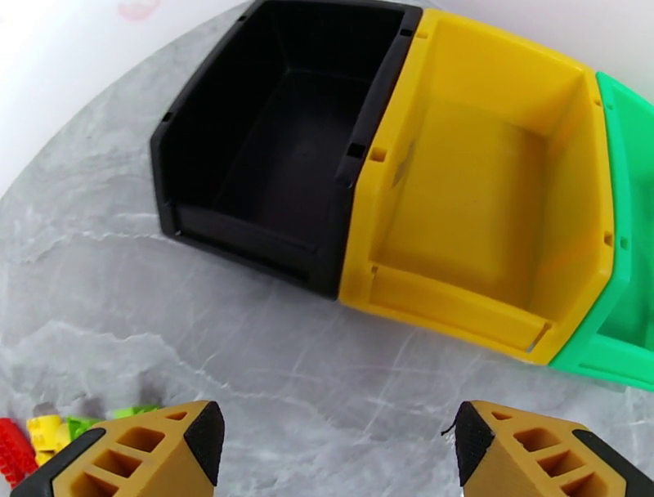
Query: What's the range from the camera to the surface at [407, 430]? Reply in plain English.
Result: Judging by eye, the surface at [407, 430] is 176 mm from the camera.
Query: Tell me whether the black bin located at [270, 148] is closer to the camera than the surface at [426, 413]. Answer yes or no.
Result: No.
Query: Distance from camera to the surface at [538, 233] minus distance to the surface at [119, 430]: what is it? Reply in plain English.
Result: How much farther the surface at [538, 233] is than the surface at [119, 430] from the camera: 134 mm.
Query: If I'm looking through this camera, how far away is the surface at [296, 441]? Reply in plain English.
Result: The distance between the camera and the surface at [296, 441] comes out to 181 mm.
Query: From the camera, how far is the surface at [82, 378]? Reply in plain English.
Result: The distance between the lens and the surface at [82, 378] is 208 mm.
